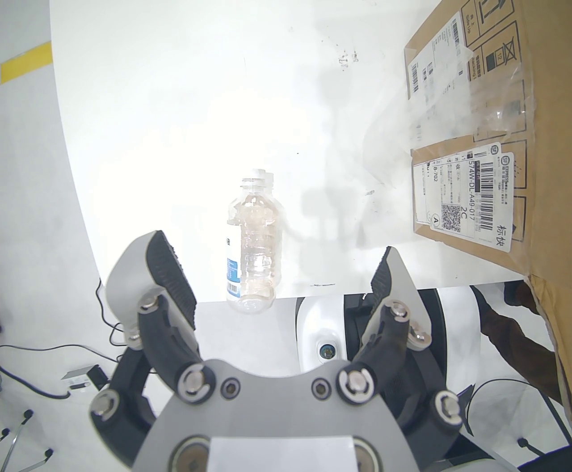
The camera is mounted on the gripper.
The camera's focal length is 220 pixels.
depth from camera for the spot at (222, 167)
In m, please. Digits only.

0.293

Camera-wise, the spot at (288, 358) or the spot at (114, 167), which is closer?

spot at (114, 167)

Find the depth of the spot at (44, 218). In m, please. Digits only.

1.019

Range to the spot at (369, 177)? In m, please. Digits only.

0.284

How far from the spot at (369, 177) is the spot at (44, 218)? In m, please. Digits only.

1.515

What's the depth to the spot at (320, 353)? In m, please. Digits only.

0.624

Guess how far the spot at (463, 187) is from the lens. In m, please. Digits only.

0.195

